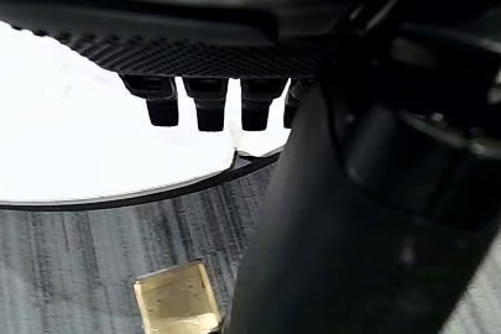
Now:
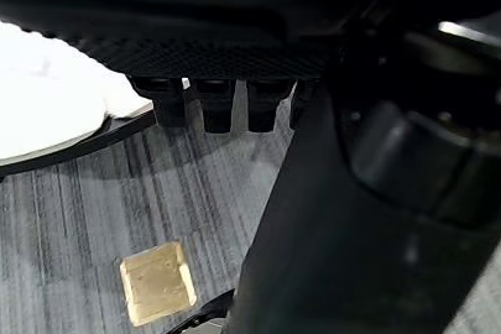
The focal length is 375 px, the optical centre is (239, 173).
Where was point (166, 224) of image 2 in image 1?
[186, 241]
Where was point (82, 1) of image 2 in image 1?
on the gripper
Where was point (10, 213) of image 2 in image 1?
out of view
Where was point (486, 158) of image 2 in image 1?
on the gripper
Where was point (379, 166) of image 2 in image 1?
on the gripper
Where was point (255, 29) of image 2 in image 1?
on the gripper
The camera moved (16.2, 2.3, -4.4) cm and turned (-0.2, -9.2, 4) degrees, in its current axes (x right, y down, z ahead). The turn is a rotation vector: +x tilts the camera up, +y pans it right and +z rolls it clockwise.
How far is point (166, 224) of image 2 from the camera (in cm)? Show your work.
Match in image 1: (186, 241)
Lens distortion: small
Without the rotation = (186, 241) rotated by (0.2, 9.2, -4) degrees = (251, 240)
Shift in x = 251 - 166 = 85 px
Pixels from centre = 251 - 239 = 12 px
Depth = (focal length × move right - pixels from centre × move ahead) / shift = (375 × 16.2 - 12 × (-4.4)) / 85 = (6075 - (-52.8)) / 85 = 6127.8 / 85 = 72.1 cm
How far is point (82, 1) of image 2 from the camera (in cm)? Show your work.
Match in image 1: it moves with the camera, so can't triangulate
Estimated depth ≈ 5.4 cm
